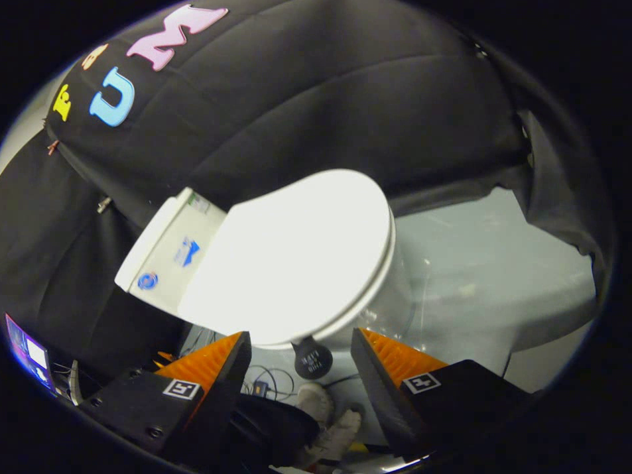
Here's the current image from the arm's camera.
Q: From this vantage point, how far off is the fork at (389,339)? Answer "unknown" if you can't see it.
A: unknown
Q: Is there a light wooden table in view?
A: no
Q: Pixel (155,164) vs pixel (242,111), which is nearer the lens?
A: pixel (242,111)
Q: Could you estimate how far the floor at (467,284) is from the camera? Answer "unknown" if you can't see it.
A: 445 millimetres
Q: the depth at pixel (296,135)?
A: 567 millimetres
